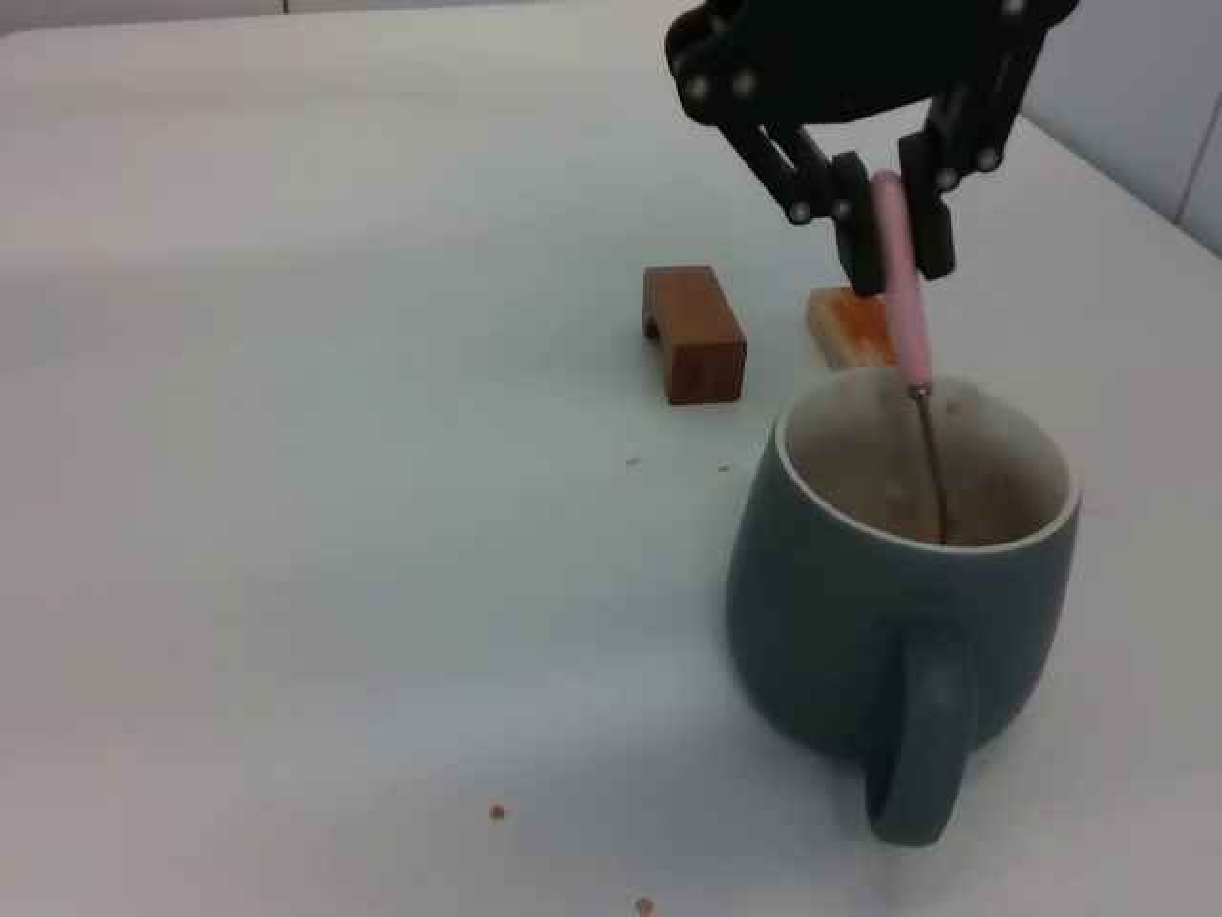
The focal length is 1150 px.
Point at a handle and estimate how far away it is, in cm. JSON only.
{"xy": [927, 711], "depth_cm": 27.2}
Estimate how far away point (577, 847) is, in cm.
30.7
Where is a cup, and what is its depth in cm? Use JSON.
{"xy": [888, 648], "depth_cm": 29.0}
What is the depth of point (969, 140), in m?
0.285
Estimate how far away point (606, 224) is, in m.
0.580
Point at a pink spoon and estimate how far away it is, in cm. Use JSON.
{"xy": [905, 306], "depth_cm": 31.1}
